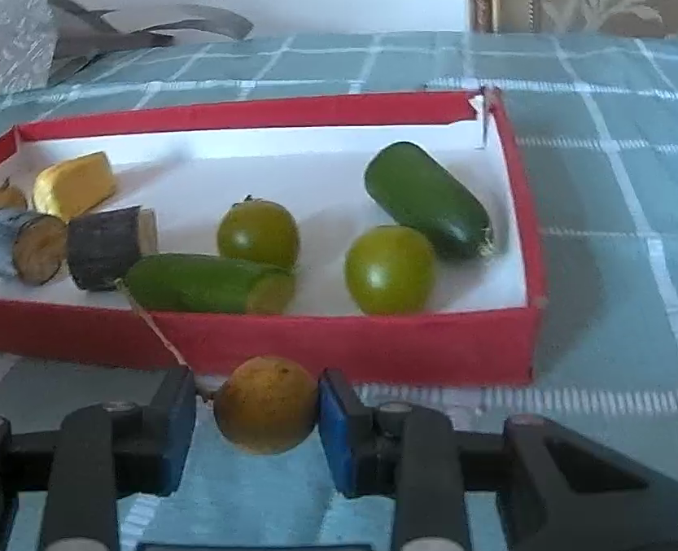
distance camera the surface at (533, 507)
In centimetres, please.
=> 7.3 cm
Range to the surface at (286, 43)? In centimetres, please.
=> 58.8 cm
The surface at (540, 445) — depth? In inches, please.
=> 3.3 in
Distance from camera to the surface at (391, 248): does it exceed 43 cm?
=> no
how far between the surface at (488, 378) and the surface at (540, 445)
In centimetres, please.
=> 11.8 cm
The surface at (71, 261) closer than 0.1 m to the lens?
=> no
